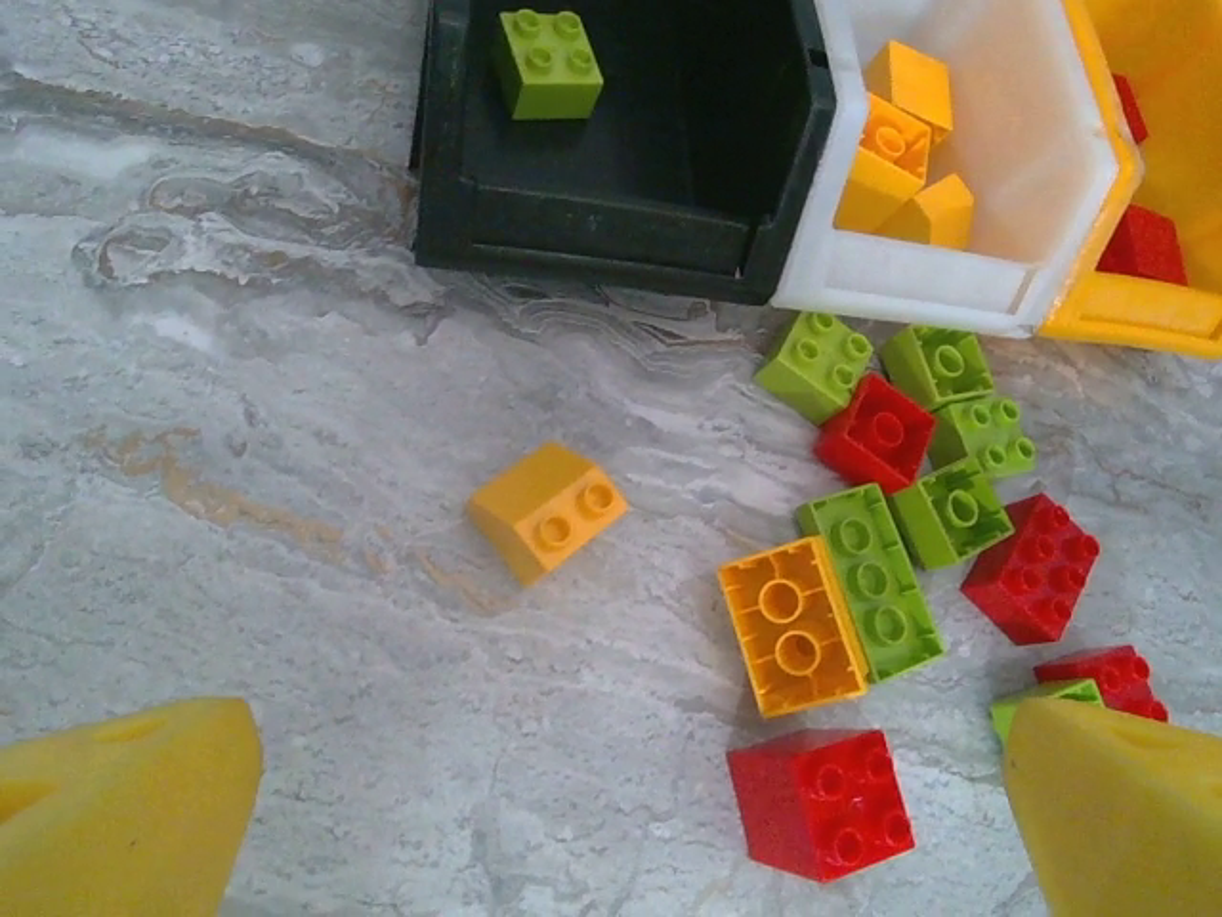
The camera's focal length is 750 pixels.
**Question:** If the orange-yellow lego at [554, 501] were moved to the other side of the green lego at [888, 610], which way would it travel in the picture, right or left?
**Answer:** right

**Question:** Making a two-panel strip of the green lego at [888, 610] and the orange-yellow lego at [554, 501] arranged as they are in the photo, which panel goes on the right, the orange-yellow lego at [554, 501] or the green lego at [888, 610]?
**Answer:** the green lego

